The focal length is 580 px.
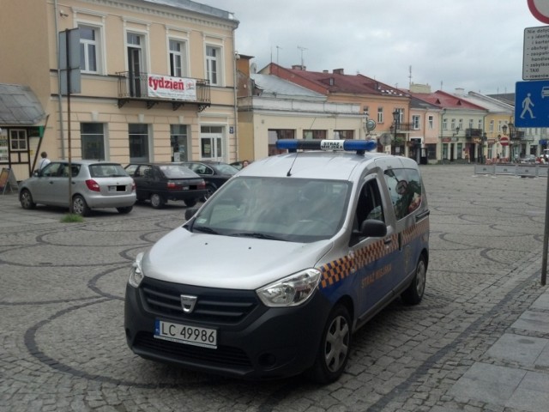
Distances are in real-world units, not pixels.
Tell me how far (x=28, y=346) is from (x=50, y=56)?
21747 mm

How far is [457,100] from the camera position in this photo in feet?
258

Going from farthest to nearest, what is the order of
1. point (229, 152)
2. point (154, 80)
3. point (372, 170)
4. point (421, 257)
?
1. point (229, 152)
2. point (154, 80)
3. point (421, 257)
4. point (372, 170)

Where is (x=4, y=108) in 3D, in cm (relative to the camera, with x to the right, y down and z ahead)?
(-1107, -399, 2384)

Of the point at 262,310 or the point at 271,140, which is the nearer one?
the point at 262,310

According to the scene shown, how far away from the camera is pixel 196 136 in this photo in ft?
102

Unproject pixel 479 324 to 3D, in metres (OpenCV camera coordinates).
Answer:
(2.28, 1.32, 6.45)

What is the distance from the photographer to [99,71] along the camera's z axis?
26.8m

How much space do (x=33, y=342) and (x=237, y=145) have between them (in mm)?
28494

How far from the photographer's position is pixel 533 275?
29.1 ft

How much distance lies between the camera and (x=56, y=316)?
6.56 m

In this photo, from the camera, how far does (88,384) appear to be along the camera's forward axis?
4684mm

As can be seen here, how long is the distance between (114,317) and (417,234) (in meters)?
3.67

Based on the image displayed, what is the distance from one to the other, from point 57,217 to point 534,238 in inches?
481

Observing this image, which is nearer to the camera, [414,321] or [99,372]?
[99,372]

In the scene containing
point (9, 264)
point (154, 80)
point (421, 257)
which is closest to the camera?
point (421, 257)

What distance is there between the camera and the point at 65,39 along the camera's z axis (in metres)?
14.5

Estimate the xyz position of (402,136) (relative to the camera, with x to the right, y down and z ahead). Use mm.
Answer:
(13810, -7436, 62594)

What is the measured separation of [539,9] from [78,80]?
10894mm

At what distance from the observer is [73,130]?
2577 cm

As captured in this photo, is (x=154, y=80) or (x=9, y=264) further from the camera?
(x=154, y=80)

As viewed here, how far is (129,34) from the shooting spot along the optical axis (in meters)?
28.1

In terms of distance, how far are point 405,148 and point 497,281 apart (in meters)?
57.0
